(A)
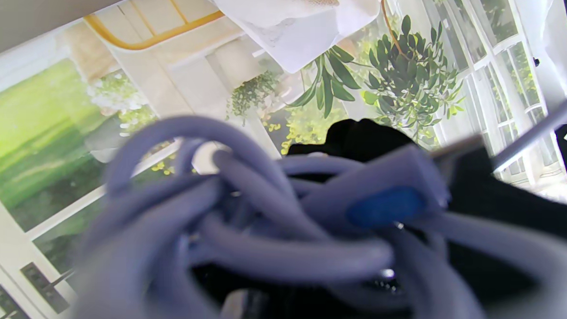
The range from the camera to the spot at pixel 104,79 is 0.365 m.
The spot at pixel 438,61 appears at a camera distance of 0.643 m.
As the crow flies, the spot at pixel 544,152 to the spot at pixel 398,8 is 0.783 m.
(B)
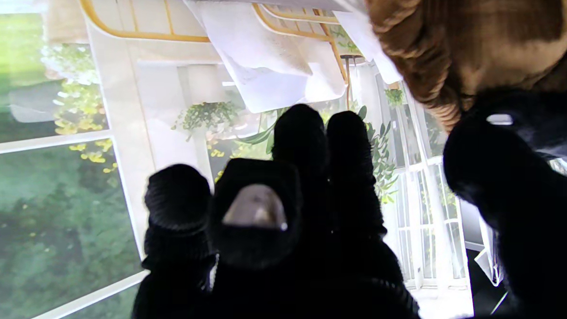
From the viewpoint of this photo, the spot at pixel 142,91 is 0.402 m away.
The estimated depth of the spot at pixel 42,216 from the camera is 0.333 m.
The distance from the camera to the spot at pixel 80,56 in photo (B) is 0.364 m.
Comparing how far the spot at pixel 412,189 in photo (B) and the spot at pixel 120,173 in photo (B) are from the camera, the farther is the spot at pixel 412,189 in photo (B).
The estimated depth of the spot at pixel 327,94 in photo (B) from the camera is 0.620 m.
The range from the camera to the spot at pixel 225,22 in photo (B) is 0.479 m.
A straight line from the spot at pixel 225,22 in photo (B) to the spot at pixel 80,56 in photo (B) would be 0.240 m long.
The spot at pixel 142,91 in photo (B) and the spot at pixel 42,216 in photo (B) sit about 0.209 m from each other.
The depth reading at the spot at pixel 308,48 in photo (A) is 0.471 m.
